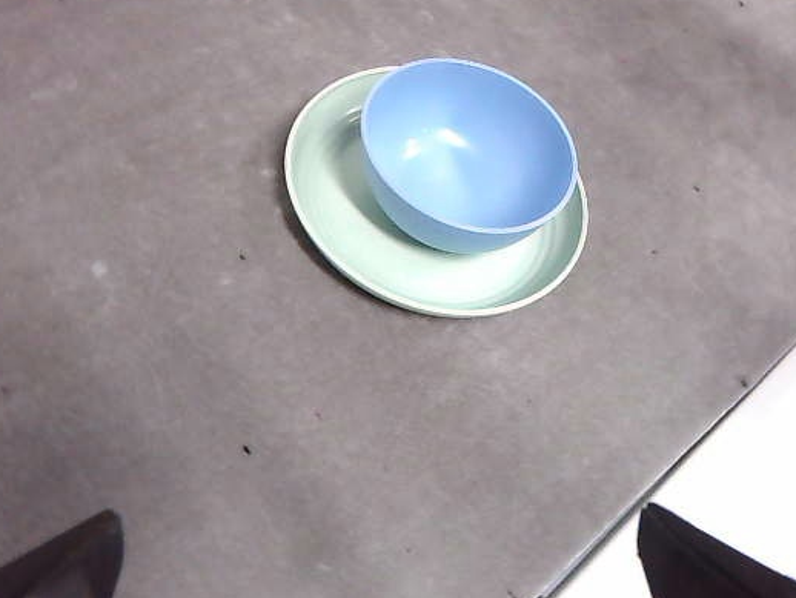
**Question:** Give the sideways, vertical and forward/back distances from the fingertips to the blue bowl at <469, 151>.
A) right: 6 cm, up: 4 cm, forward: 39 cm
B) left: 6 cm, up: 4 cm, forward: 39 cm
C) right: 6 cm, down: 4 cm, forward: 39 cm
D) left: 6 cm, down: 4 cm, forward: 39 cm
**Answer:** A) right: 6 cm, up: 4 cm, forward: 39 cm

**Question:** Determine the axial distance between the fingertips and the green plate at <424, 280>.
A) 100 cm
B) 56 cm
C) 32 cm
**Answer:** C) 32 cm

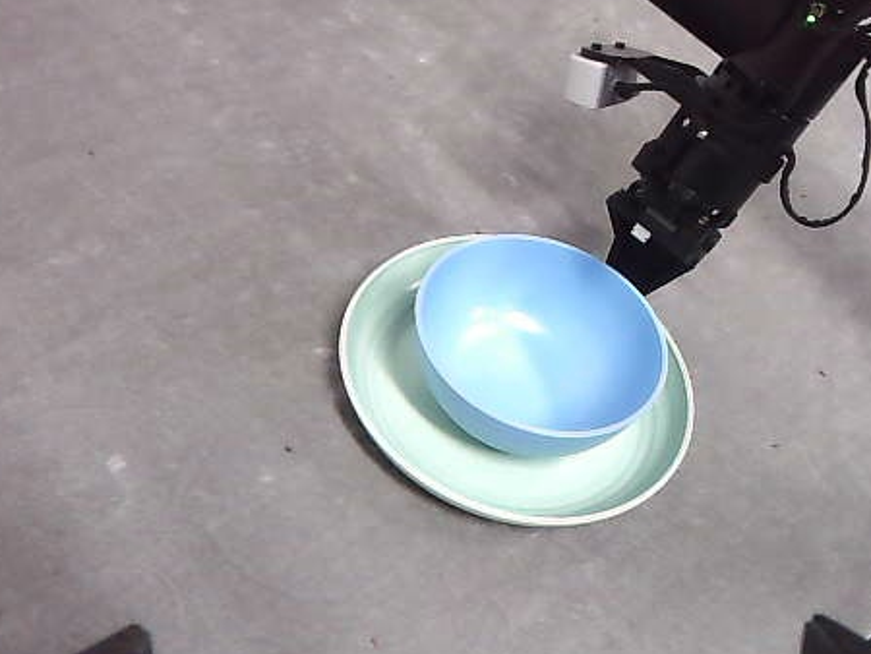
**Question:** Determine the axial distance between the fingertips and the green plate at <589, 486>.
A) 17 cm
B) 128 cm
C) 65 cm
D) 33 cm
**Answer:** D) 33 cm

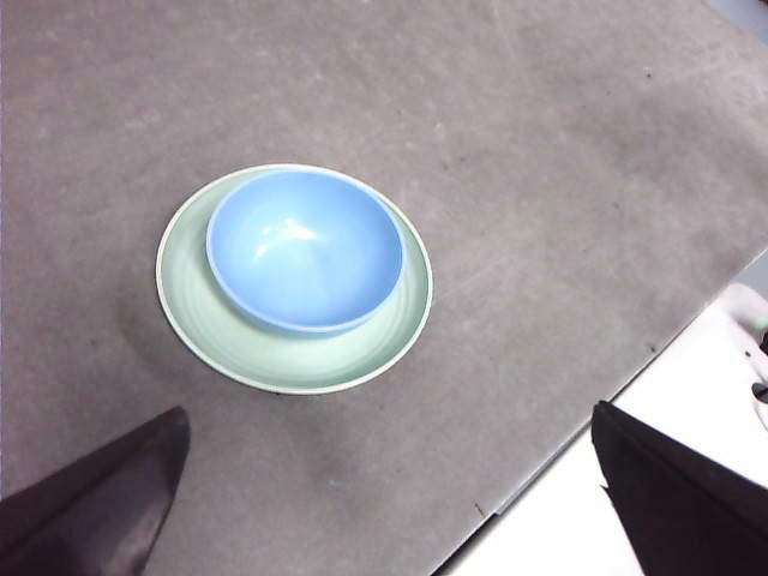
**Question:** Determine the axial distance between the fingertips and the blue bowl at <305, 249>.
A) 53 cm
B) 31 cm
**Answer:** B) 31 cm

